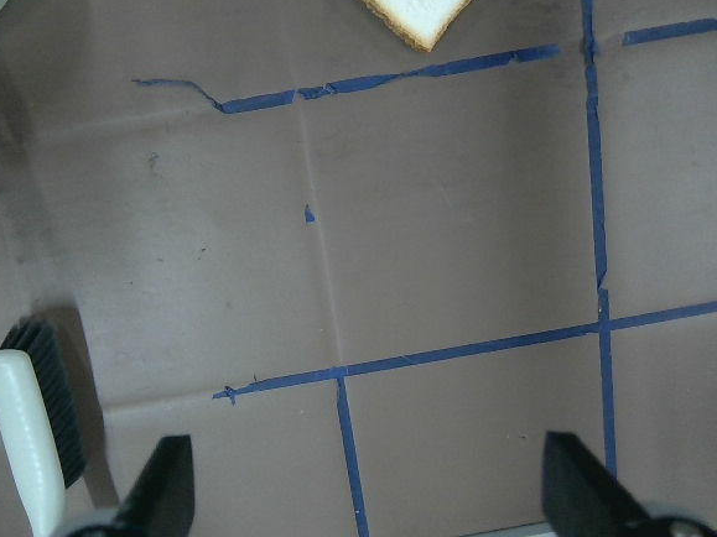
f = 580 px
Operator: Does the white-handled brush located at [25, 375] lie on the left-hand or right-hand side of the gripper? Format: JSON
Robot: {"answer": "left"}
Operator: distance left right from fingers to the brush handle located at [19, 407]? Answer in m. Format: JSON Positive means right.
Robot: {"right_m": -0.246}
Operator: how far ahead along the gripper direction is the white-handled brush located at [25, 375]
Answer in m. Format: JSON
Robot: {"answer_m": 0.271}
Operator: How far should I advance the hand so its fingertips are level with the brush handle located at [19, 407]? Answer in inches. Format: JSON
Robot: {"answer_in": 10.6}
